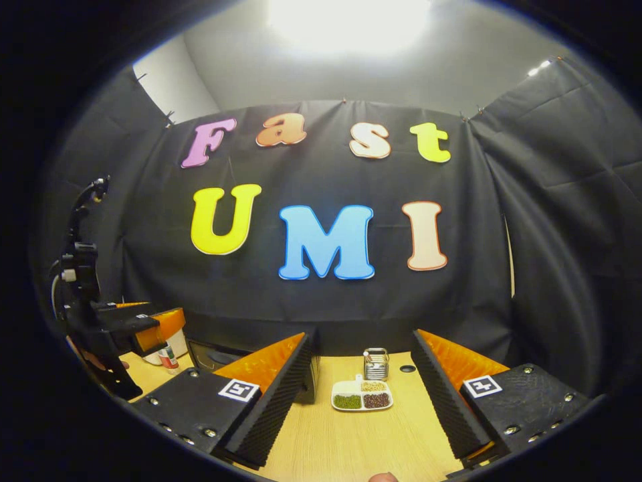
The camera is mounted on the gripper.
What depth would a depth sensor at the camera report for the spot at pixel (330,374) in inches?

Roughly 22.3 inches.

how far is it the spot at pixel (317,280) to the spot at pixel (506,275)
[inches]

Best guess: 32.3 inches.

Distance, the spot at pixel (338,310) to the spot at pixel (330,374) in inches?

The distance is about 10.7 inches.

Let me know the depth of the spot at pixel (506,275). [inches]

It's roughly 26.1 inches from the lens.

